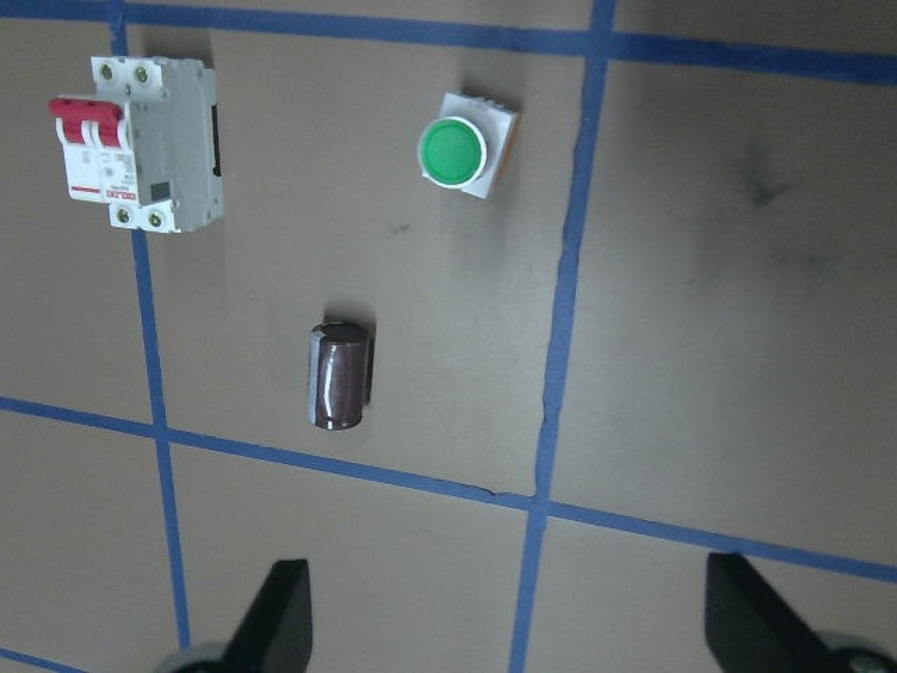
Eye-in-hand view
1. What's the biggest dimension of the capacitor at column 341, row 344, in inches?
About 2.2 in.
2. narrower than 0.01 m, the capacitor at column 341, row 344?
nope
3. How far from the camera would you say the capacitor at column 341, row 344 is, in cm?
Around 32.7 cm.
